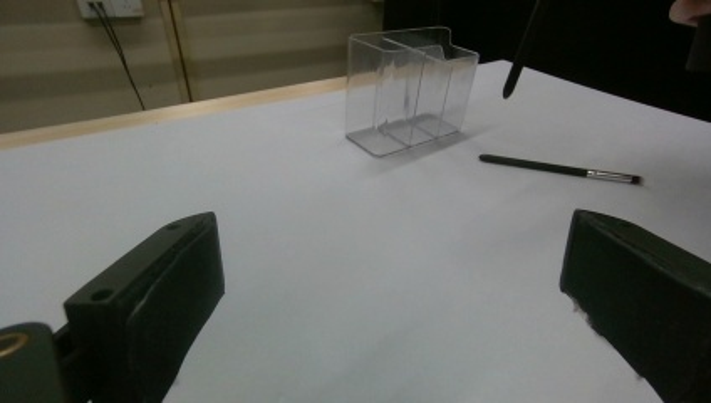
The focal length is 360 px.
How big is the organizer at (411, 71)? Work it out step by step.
True size ≈ 12.0 cm
Edge pixels: (411, 31), (411, 146)
Size in the image = 146 − 31 = 115 px
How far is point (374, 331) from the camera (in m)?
0.20
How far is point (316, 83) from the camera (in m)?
0.58
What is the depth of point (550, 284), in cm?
23.4
